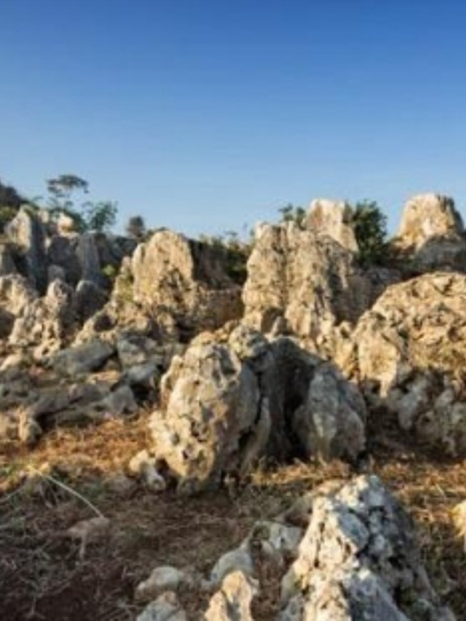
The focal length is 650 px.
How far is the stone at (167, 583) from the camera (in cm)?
353.3
